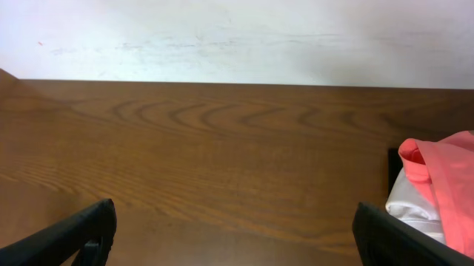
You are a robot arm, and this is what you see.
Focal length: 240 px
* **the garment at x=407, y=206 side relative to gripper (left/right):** Right
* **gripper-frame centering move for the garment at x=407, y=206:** Right by 235 mm, down by 157 mm
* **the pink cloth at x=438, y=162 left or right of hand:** Right
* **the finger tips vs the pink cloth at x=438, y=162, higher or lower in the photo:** Lower
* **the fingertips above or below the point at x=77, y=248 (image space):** Above
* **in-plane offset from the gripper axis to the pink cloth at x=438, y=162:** Right by 265 mm, down by 94 mm
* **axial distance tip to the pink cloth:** 197 mm
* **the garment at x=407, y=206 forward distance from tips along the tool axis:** 184 mm
